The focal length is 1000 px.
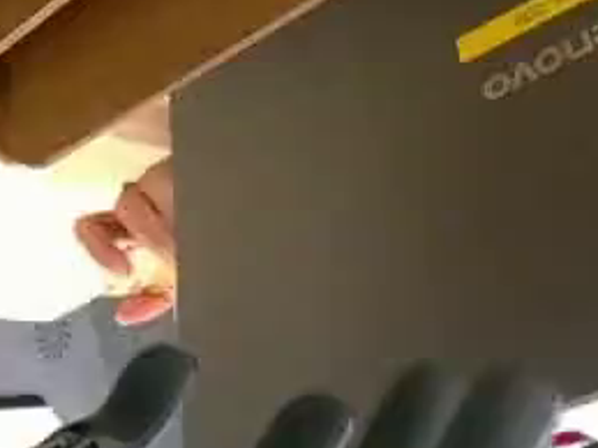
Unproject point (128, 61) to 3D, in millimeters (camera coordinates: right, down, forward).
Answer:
(-44, -42, 265)

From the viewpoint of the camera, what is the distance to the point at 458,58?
0.363m

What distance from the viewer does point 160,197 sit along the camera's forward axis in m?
0.539

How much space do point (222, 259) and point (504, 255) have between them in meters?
0.122

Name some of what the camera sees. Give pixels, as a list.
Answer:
- box (47, 28)

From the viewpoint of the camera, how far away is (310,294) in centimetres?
36.0

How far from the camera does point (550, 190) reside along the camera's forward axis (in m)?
0.317

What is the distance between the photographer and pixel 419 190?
13.77 inches

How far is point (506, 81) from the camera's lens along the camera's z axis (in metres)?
0.345

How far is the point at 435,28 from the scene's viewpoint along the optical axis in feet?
1.230

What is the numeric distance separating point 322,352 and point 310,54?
132 millimetres

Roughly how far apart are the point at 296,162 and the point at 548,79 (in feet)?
0.344

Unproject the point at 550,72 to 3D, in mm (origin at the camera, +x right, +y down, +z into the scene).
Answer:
(84, -50, 335)

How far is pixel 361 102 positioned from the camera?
384mm
